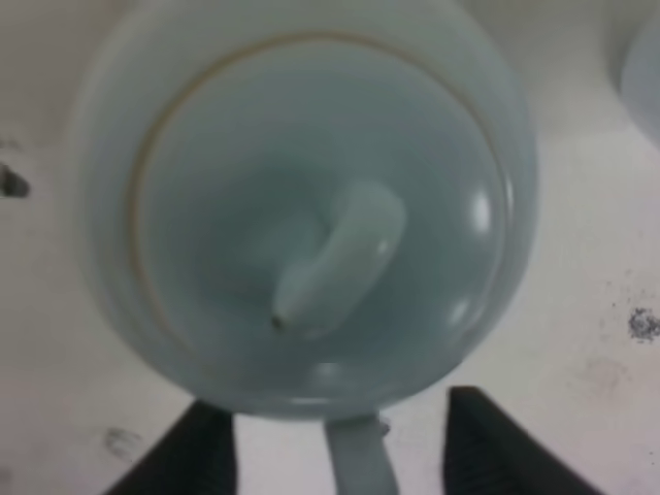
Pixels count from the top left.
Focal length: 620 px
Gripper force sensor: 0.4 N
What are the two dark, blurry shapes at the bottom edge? The gripper's fingers
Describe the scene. A pale blue-grey round vessel with a thin brown line near its rim sits on a light, marked surface, with a small pale cylindrical object inside it. Two dark gripper fingers are at the bottom edge, on either side of a pale strip that looks like a handle. Part of another pale object shows at the upper right.
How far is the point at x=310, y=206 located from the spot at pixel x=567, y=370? 5.2 inches
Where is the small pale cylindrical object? Inside the round pale vessel
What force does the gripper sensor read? 0.4 N
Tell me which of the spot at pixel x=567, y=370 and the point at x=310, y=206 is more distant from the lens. the spot at pixel x=567, y=370
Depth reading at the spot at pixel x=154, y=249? 3.0 inches
